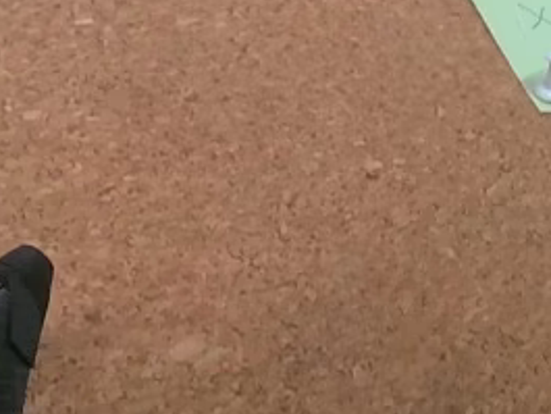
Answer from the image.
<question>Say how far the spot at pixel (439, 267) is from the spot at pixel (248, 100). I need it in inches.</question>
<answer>2.3 in</answer>
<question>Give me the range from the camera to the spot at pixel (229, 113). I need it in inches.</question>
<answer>7.3 in</answer>
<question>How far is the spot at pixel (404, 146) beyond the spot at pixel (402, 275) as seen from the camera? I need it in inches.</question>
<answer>1.1 in</answer>
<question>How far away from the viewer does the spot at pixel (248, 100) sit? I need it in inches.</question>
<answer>7.5 in</answer>
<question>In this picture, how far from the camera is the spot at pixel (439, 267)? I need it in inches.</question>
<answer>6.6 in</answer>
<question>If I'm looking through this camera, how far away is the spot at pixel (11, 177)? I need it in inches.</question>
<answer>6.3 in</answer>
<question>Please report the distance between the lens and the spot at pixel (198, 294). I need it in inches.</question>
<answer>5.9 in</answer>
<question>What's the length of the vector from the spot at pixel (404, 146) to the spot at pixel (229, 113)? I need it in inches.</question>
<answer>1.6 in</answer>
